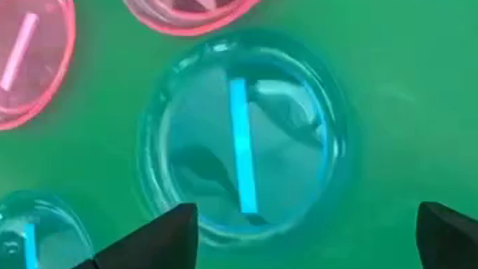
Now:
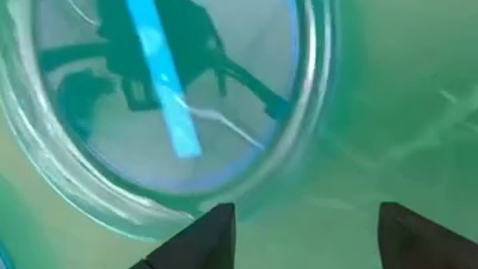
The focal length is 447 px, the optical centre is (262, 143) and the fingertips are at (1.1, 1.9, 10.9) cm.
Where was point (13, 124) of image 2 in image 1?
[143, 178]
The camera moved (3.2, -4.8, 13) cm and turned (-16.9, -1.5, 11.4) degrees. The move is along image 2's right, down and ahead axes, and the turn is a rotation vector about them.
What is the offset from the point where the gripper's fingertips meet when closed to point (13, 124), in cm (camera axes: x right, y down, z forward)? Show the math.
Match in image 1: (143, 178)
Lens distortion: small
With the camera's turn undone = (143, 178) rotated by (16.9, 1.5, -11.4) degrees = (150, 68)
Shift in x = 150 - 13 = 137 px
Pixels from centre = 150 - 262 = -112 px
Depth = (focal length × move right - pixels from centre × move ahead) / shift = (447 × 3.2 - (-112) × 13) / 137 = (1430.4 - (-1456)) / 137 = 2886.4 / 137 = 21.1 cm
Right of the camera = (x - centre x) × depth / focal length = (13 - 262) × 21.1 / 447 = -11.8 cm
Down from the camera = (y - centre y) × depth / focal length = (124 - 143) × 21.1 / 447 = -0.9 cm
Offset = (right, down, depth) - fingertips = (-11.8, -0.9, 21.1) - (1.1, 1.9, 10.9) = (-12.9, -2.8, 10.2) cm
Between the fingers? no
